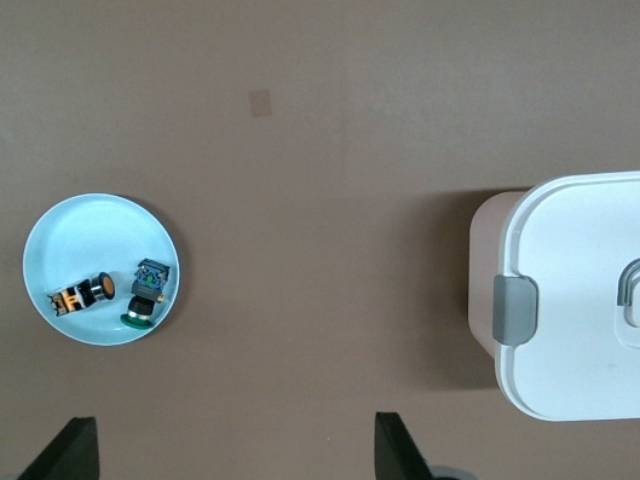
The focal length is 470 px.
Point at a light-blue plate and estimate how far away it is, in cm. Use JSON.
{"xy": [84, 241], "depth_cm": 56.5}
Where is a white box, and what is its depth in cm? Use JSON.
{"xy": [592, 301], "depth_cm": 41.9}
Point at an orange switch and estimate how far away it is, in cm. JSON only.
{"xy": [80, 296], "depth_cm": 54.5}
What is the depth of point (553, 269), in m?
0.414
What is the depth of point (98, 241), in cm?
56.5
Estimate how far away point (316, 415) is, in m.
0.604
